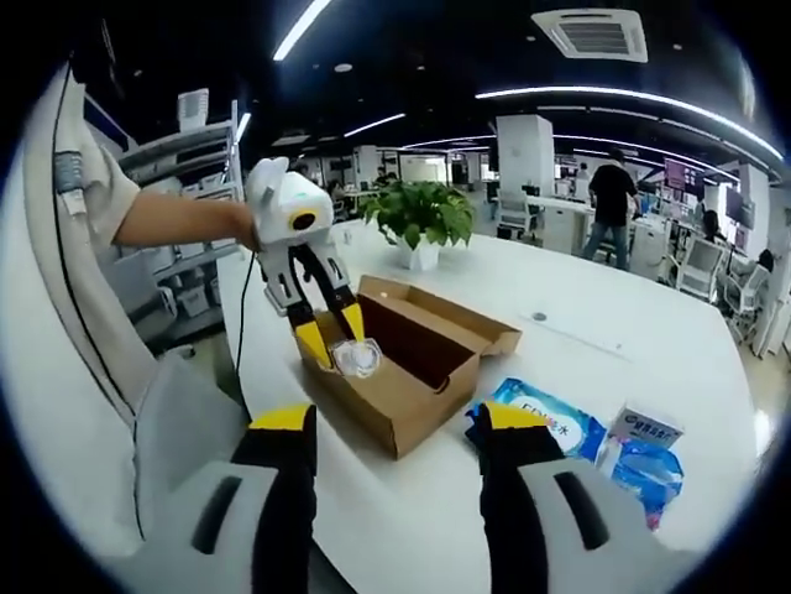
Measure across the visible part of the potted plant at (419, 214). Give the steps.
Real span ≈ 24.7 cm
Edges: (395, 182), (442, 245)
Apparent span = √((442 - 395)² + (245 - 182)²) = 79 px
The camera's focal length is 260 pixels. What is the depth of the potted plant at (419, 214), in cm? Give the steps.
Distance from the camera = focal length × real span / apparent span = 260 × 24.7 / 79 = 81.3 cm
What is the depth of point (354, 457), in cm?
28.6
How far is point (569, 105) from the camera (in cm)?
313.9
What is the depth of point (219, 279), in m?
1.007
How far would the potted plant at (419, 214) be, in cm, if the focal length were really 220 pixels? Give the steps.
Distance from the camera = focal length × real span / apparent span = 220 × 24.7 / 79 = 68.8 cm
